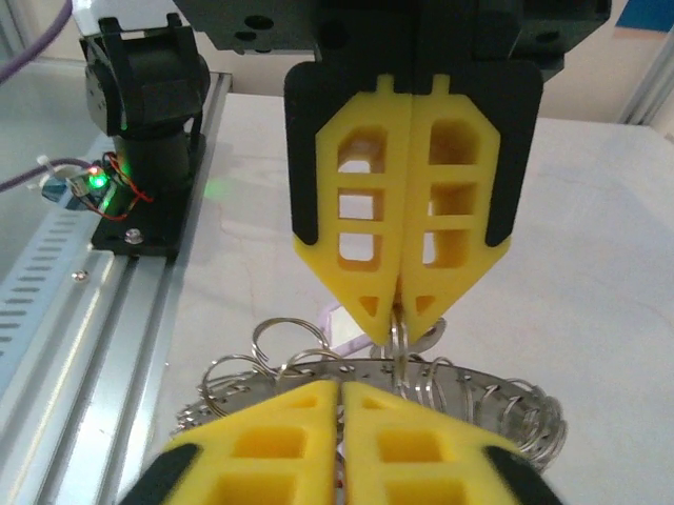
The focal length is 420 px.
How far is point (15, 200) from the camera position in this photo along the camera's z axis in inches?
14.66

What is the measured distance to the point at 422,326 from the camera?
0.343 ft

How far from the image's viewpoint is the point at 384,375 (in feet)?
0.363

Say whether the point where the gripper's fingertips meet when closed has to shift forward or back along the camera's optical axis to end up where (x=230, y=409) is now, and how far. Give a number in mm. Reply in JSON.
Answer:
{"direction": "forward", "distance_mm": 24}

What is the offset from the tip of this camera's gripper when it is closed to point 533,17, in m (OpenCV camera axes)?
(0.045, -0.089, 0.002)

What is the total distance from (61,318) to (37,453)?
95mm

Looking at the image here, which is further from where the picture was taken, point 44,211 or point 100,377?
point 44,211

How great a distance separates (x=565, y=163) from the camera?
22.01 inches

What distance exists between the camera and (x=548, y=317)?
0.344 meters

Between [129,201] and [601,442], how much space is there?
1.348ft

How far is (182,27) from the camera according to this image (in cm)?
30.6

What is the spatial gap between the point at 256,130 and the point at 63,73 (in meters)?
0.311

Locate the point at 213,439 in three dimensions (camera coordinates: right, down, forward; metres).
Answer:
(-0.020, 0.030, 0.066)

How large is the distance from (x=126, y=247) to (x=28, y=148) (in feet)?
0.702

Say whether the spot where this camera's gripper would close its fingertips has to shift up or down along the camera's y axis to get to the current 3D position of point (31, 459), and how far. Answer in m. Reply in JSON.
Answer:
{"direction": "down", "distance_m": 0.078}

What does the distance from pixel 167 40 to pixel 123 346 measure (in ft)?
0.736

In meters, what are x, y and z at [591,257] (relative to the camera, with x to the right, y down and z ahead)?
(0.258, 0.005, 0.413)

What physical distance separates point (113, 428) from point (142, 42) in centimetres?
26.1

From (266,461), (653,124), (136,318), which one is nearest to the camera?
(266,461)

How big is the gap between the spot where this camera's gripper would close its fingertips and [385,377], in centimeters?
2.1

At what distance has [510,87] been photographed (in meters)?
0.082

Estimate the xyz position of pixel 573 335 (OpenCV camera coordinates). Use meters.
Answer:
(0.193, 0.067, 0.333)

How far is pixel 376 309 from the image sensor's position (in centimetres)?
10.3

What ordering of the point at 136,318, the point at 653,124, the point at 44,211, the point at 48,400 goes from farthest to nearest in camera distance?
the point at 653,124 > the point at 44,211 > the point at 136,318 > the point at 48,400

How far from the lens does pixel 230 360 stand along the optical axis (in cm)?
27.7

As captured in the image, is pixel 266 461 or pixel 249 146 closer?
pixel 266 461

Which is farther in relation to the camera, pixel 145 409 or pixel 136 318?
pixel 136 318
